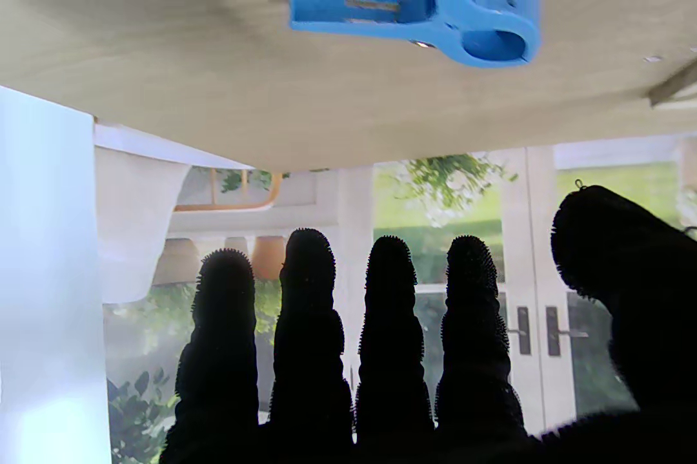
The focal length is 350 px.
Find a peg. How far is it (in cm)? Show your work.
Position in the image: (451, 22)
Endpoints: (333, 34), (539, 34)
Apparent span = 539 - 333 = 206 px
Real span ~ 11.6 cm
Distance from the camera = focal length * real span / apparent span = 350 * 11.6 / 206 = 19.7 cm
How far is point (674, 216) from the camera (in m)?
0.523
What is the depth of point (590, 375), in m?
0.534
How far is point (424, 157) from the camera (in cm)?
58.0
